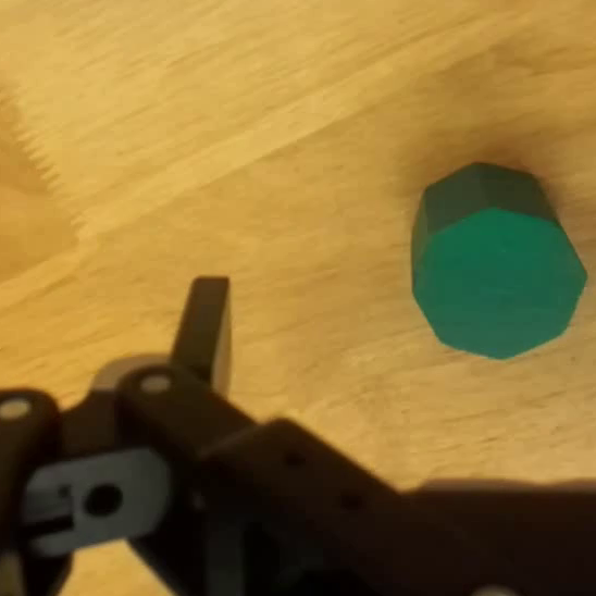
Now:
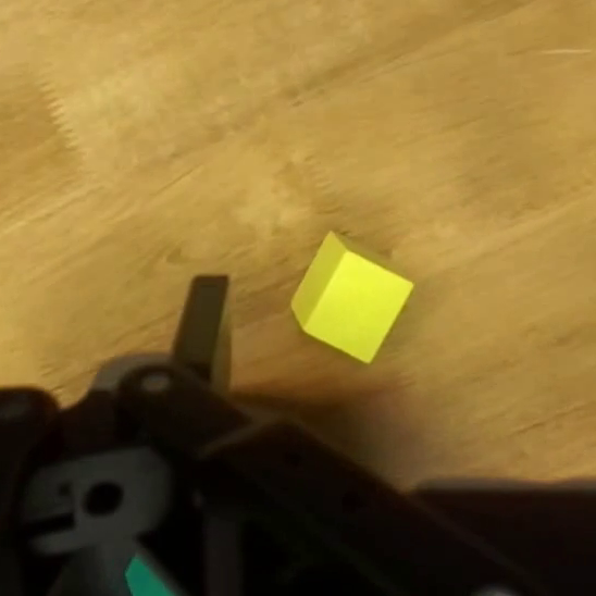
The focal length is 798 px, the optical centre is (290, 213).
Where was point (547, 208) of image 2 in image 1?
out of view
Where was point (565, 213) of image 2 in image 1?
out of view
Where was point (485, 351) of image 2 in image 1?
out of view
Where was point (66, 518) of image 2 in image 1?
on the gripper
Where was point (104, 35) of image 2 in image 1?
out of view
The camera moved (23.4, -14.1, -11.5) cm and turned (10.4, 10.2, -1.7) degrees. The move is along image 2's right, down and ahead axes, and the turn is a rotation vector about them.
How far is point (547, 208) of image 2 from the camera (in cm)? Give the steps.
In image 1: out of view, so can't triangulate
Estimated depth ~ 30.9 cm
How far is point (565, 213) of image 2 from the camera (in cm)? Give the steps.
In image 1: out of view, so can't triangulate
Estimated depth ~ 30.9 cm
